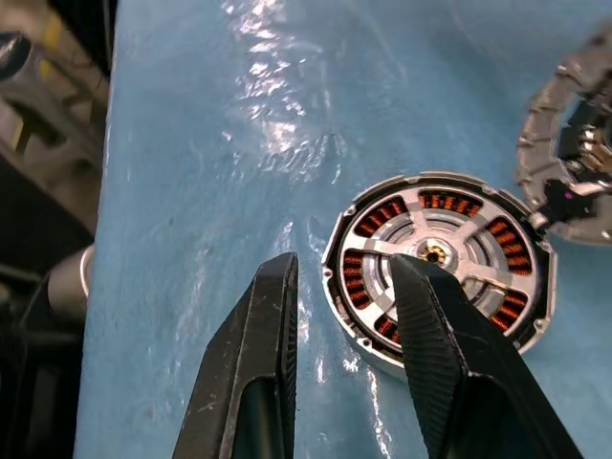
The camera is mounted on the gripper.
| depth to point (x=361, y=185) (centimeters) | 22 |
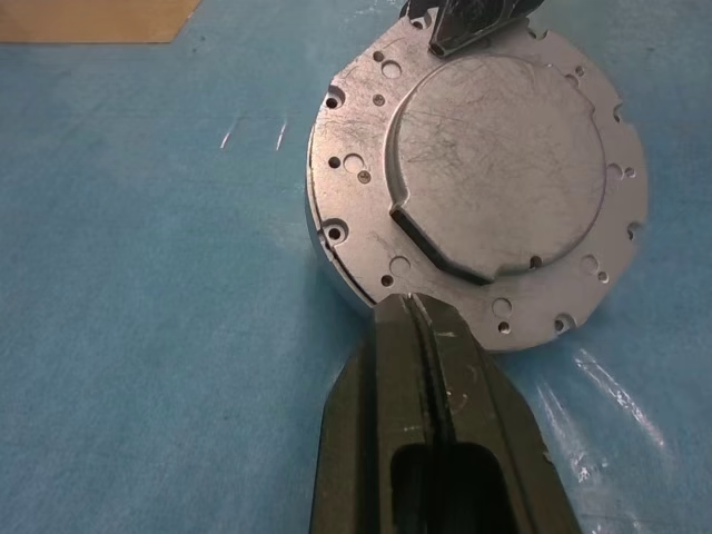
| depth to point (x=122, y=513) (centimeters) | 11 |
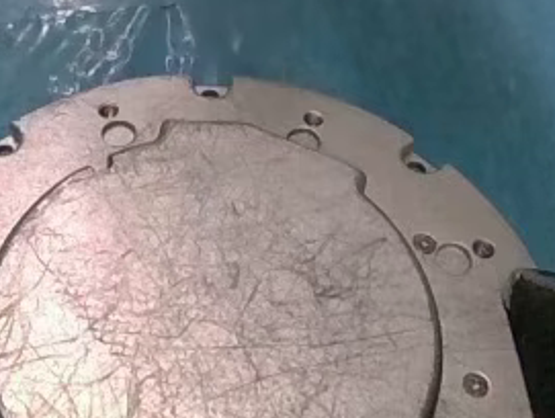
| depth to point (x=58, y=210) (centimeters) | 10 |
